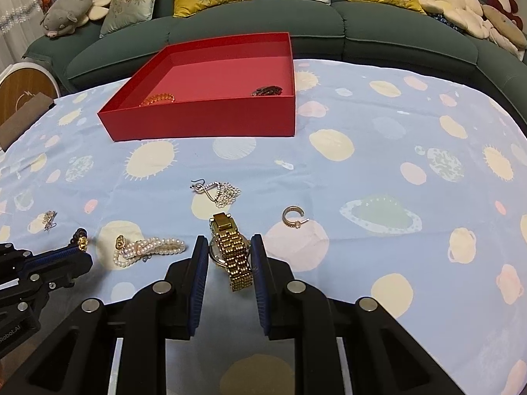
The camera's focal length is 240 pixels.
The distance between the lens and the gold watch is 116 millimetres.
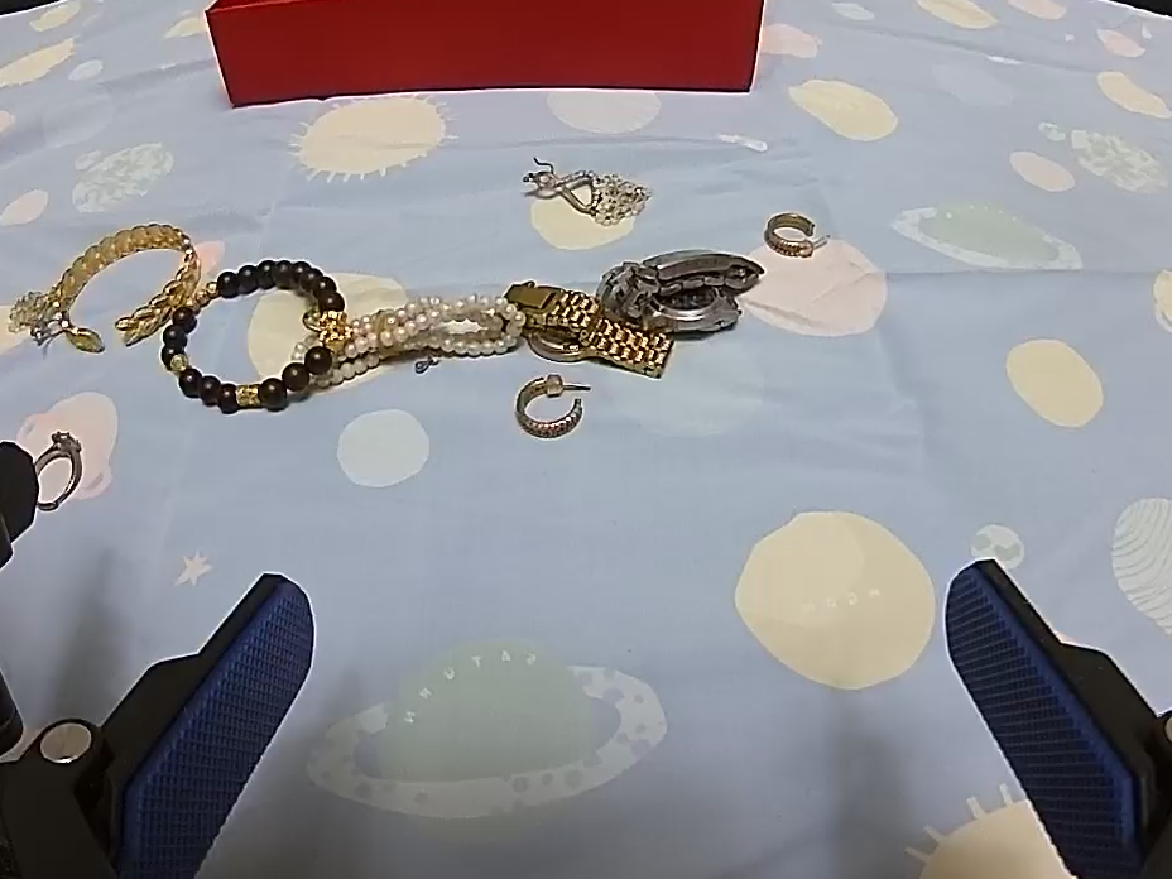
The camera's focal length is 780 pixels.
The distance between the lens and the silver watch is 225 millimetres.
